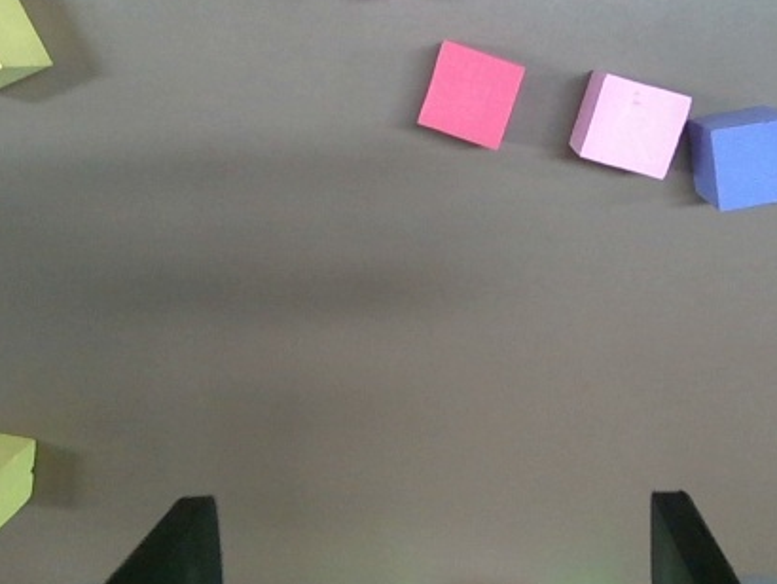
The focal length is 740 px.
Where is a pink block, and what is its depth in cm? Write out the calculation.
Pixel: (474, 86)
Opposite edges: (456, 137), (485, 53)
Size in the image = sqrt((485 - 456)**2 + (137 - 53)**2) = 89 px
Real size ~ 6.1 cm
Depth = focal length * real size / size in the image = 740 * 6.1 / 89 = 50.7 cm
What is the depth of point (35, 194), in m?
0.580
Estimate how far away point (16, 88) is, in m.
0.559
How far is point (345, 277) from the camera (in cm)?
59.9
